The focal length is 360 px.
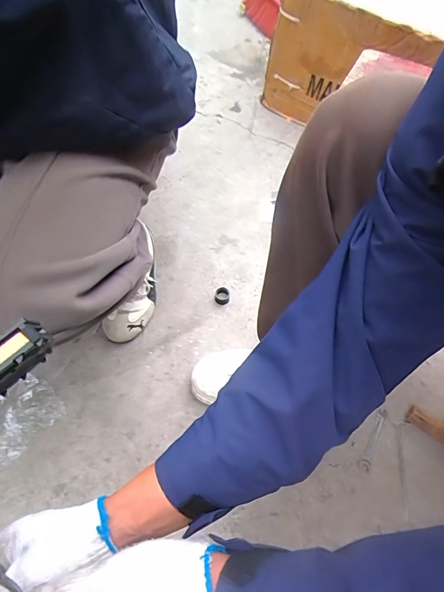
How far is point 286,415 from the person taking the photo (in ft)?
0.945

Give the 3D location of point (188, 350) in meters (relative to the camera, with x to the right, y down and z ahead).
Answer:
(-0.067, 0.110, 0.720)

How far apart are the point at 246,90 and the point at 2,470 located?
1.128m

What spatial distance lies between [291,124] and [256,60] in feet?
1.029

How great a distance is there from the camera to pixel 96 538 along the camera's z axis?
0.298 meters

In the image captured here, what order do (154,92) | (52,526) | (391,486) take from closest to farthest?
(52,526) < (154,92) < (391,486)

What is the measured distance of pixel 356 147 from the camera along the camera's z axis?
0.271 metres

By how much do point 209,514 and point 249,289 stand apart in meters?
0.527

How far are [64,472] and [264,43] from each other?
1.354 metres

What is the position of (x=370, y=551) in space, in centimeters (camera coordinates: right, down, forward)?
(9.1, 15.6, 21.8)

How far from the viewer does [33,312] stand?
1.142ft

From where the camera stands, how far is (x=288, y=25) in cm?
85.3

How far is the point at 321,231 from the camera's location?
336mm

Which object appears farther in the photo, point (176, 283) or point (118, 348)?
point (176, 283)

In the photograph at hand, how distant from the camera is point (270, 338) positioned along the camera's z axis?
33.8cm

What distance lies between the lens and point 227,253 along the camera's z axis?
2.714 ft

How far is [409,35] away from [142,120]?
2.235 ft

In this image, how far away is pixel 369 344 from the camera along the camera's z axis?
0.276 m

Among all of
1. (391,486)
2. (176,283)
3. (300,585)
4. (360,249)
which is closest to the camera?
(300,585)

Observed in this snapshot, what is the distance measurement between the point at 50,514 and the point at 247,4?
1.473 m

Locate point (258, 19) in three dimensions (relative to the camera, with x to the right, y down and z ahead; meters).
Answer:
(0.120, -0.906, 1.173)

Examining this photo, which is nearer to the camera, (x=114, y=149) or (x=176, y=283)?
(x=114, y=149)

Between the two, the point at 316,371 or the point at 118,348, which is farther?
the point at 118,348
